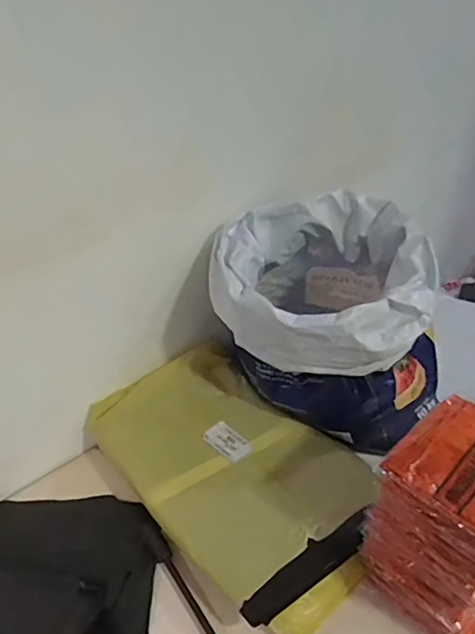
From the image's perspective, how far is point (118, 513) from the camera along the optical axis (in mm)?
720

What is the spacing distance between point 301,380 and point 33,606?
42.9 cm

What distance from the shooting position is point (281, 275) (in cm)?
92.7

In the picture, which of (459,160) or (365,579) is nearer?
(365,579)

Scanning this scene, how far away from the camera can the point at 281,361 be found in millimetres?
678

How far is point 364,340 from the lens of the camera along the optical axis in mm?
623

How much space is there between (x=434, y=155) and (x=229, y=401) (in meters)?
1.07

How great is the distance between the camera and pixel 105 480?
0.78 meters

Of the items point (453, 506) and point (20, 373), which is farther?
point (20, 373)

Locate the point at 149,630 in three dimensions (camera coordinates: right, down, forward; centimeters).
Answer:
(-10.3, 36.7, 58.0)

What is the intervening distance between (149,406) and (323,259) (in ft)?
1.20

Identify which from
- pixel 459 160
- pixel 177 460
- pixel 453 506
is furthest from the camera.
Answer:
pixel 459 160

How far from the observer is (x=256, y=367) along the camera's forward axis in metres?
0.74

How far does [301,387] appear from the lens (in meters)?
0.72

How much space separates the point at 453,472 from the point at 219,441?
353 mm

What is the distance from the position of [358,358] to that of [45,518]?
1.605 feet

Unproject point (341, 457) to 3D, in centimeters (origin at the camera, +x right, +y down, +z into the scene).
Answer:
(14.2, 19.2, 70.0)

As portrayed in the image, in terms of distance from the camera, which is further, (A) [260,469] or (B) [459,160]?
(B) [459,160]

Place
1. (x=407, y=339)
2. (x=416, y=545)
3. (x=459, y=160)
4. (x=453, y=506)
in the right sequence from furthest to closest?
(x=459, y=160), (x=407, y=339), (x=416, y=545), (x=453, y=506)

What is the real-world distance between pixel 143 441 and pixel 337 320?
32.9cm

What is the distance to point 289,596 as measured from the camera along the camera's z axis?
554mm

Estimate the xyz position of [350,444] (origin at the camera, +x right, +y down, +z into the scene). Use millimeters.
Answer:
(165, 186, 746)

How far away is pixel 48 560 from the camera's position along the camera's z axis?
0.65 meters
